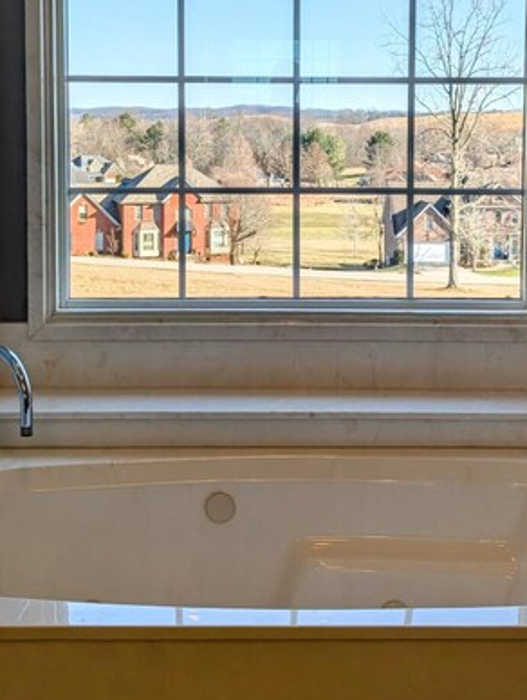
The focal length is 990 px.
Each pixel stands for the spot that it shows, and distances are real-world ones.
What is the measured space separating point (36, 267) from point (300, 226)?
2.22ft

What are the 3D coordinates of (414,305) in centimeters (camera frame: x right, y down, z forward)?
(39, -12, 256)

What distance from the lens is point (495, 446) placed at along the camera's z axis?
7.75 feet

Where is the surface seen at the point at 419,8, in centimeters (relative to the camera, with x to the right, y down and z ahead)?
(40, -87, 243)

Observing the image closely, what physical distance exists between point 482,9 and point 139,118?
92 centimetres

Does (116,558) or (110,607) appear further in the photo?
(116,558)

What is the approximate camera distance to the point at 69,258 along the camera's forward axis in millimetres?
2581

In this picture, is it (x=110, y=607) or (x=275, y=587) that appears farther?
(x=275, y=587)

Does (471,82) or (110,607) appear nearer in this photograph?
(110,607)

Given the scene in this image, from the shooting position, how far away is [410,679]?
168cm

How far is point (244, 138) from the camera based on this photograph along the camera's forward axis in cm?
252

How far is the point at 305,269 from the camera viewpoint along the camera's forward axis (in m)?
2.58

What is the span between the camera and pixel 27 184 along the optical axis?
2472mm

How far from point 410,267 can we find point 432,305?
11 centimetres

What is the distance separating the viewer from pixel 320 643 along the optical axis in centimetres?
166

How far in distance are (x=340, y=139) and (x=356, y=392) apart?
642 millimetres

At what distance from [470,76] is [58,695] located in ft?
5.51

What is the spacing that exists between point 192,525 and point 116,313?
22.7 inches

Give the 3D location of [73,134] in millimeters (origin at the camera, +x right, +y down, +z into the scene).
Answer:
(-493, -556, 2523)

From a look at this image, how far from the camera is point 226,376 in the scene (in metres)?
2.52

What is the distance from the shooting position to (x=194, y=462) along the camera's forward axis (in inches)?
90.9
